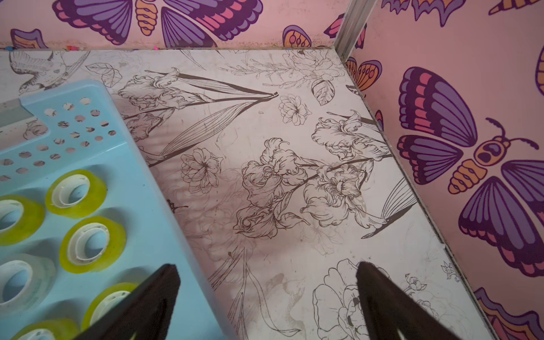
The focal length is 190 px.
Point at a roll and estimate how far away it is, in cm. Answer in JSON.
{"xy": [78, 209], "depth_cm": 20.3}
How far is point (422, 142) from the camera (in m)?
0.315
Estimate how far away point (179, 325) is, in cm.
18.0
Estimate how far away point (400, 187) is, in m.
0.282
